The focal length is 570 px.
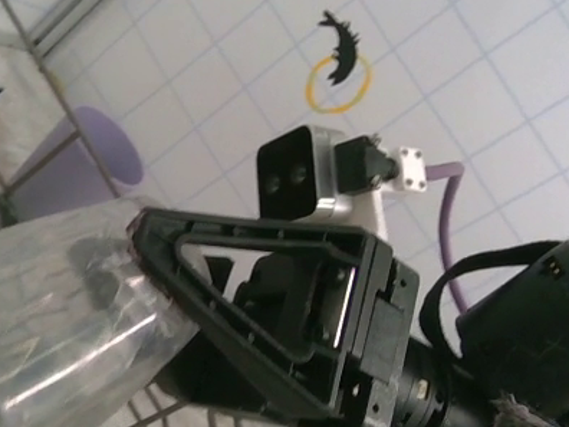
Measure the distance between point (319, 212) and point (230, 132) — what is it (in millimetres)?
508

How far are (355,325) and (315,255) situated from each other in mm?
27

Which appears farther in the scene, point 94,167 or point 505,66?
point 505,66

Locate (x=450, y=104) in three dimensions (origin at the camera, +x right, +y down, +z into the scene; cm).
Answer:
(18.4, -12.2, 66.9)

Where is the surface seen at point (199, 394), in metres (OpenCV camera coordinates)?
(-0.035, 0.074, 0.226)

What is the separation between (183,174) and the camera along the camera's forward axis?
0.754m

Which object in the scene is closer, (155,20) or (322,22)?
(322,22)

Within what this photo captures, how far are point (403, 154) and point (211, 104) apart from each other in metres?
0.511

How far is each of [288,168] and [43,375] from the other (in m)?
0.150

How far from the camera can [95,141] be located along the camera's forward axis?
0.502 meters

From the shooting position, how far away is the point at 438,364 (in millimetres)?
245

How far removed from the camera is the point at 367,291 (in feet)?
0.628

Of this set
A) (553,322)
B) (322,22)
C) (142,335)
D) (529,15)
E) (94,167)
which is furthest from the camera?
(322,22)

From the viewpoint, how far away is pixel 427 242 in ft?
2.254

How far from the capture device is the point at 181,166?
0.753m

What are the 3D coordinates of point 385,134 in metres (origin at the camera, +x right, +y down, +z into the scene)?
(0.117, -0.092, 0.689)

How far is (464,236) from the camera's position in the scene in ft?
2.234

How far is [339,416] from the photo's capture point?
18.5 centimetres

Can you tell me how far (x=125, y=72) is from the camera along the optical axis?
0.757 meters

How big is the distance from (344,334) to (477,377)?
9.1 centimetres

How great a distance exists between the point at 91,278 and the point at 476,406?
176mm

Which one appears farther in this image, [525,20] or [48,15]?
[48,15]

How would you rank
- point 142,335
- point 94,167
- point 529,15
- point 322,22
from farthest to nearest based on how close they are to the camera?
1. point 322,22
2. point 529,15
3. point 94,167
4. point 142,335
